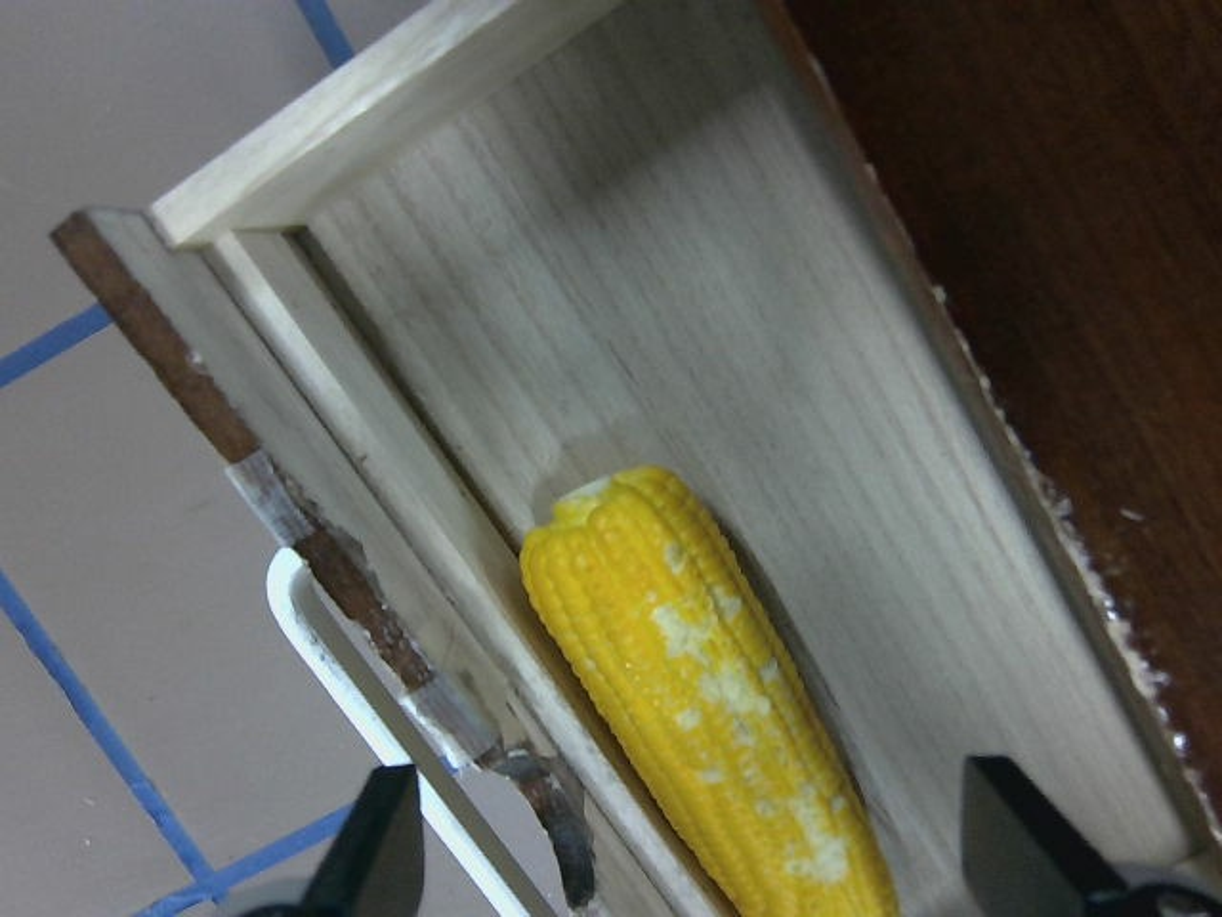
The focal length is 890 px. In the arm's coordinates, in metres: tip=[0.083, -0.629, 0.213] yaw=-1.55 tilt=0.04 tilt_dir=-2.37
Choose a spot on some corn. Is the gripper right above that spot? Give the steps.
Corn: pixel (642, 597)
Where the gripper would land: (664, 676)
Error right in the image ≈ -0.006 m
Error up in the image ≈ 0.020 m
Image right, in the arm's axes = (cos(yaw), sin(yaw)) = (cos(-1.55), sin(-1.55)) = (0.021, -1.000)
Image up, in the arm's axes = (-sin(yaw), cos(yaw)) = (1.000, 0.021)
Move = error right * image right + error up * image up = -0.006 * (0.021, -1.000) + 0.020 * (1.000, 0.021) = (0.020, 0.006) m
New position = tip + move = (0.083, -0.629) + (0.020, 0.006) = (0.103, -0.623) m
Length of the move = sqrt(0.020^2 + 0.006^2) = 0.021 m
Lined up (within 0.02 m)? 0.021 >= 0.02, so no
